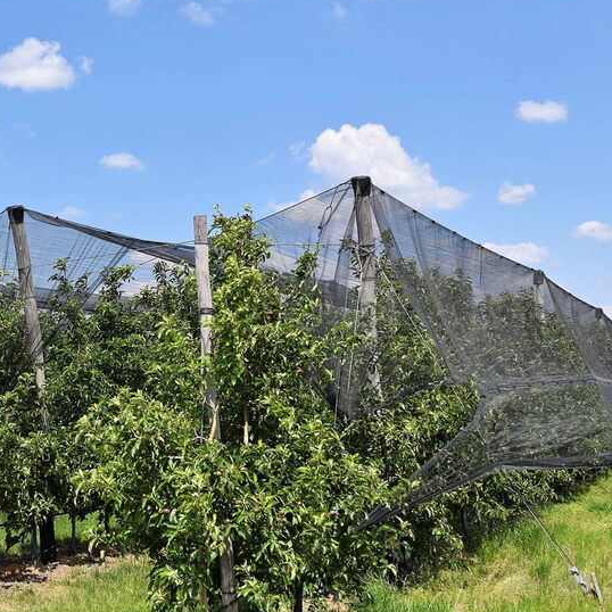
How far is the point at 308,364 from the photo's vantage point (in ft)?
19.0

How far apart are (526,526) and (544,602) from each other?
302 cm

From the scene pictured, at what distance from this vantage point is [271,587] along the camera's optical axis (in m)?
5.39

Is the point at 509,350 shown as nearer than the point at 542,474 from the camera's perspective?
Yes

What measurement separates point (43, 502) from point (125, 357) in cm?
237

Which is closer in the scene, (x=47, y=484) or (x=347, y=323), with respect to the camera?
(x=347, y=323)

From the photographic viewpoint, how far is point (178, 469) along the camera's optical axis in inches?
195

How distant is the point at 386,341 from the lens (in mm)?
6714

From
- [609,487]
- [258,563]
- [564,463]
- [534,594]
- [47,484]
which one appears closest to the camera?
[258,563]

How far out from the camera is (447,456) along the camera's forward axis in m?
6.72

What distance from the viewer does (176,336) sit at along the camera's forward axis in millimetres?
5691

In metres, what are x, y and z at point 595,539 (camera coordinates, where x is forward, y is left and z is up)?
(9.28, -3.41, -2.75)

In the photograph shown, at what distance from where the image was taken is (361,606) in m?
6.27

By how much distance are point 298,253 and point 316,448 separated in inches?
82.3

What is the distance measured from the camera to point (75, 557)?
37.3 feet

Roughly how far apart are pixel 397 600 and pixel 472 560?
8.47 ft

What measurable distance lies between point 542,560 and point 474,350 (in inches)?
101

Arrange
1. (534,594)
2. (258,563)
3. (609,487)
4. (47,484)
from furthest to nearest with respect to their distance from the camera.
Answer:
1. (609,487)
2. (47,484)
3. (534,594)
4. (258,563)

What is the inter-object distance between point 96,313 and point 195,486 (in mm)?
6626

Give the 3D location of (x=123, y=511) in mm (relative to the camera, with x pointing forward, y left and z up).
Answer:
(5325, 1238, -1392)

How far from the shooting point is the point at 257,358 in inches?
218

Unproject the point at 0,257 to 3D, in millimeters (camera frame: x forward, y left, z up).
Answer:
(10341, 4050, 641)

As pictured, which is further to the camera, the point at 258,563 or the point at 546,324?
the point at 546,324
